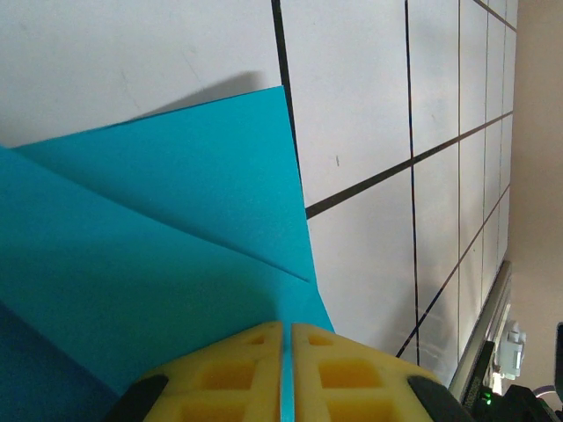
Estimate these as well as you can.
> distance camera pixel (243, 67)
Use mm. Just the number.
88
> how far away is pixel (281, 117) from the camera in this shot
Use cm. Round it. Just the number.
10
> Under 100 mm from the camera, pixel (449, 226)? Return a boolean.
False
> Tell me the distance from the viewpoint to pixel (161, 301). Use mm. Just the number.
69
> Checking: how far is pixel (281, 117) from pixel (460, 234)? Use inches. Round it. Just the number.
10
